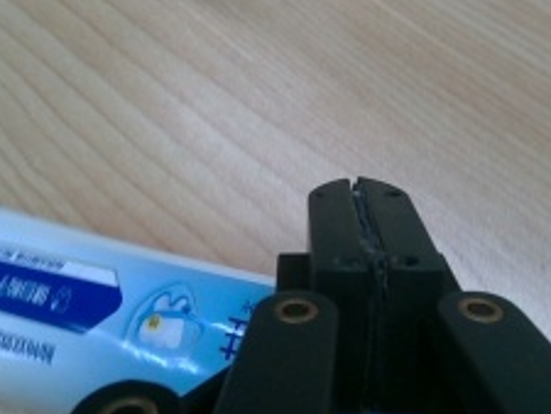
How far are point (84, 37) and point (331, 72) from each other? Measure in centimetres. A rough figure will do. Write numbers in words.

nine centimetres

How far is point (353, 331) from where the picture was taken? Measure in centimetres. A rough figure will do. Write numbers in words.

eight centimetres

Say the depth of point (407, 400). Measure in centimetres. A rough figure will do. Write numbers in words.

eight centimetres

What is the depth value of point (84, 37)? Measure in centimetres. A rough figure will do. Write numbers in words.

nineteen centimetres

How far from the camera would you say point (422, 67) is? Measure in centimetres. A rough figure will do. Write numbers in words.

fifteen centimetres

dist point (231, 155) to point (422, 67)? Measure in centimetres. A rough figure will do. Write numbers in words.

six centimetres

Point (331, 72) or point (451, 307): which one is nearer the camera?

point (451, 307)

